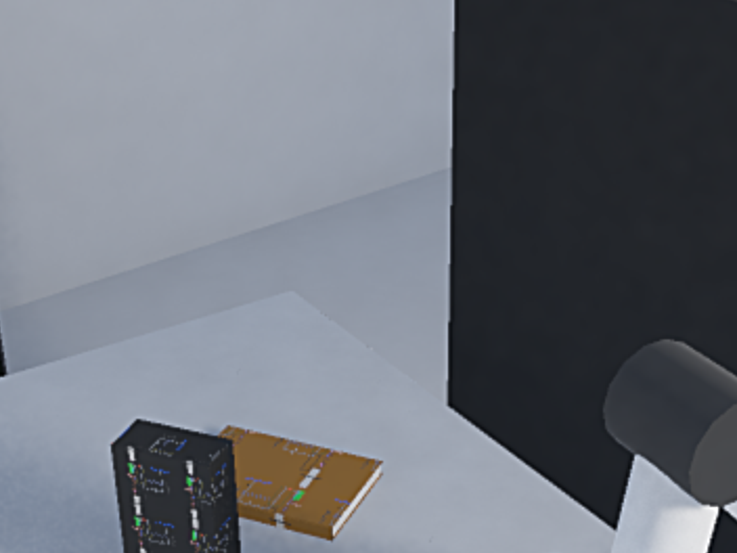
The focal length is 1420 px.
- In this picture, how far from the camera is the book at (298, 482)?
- 1.35 m
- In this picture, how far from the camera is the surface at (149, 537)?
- 1.14 m
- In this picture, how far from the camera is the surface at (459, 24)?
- 1.74 m
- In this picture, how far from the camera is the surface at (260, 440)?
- 1.42 m
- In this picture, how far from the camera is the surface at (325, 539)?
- 1.30 m
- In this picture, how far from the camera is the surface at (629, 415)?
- 0.84 m
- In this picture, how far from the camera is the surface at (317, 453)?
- 1.40 m
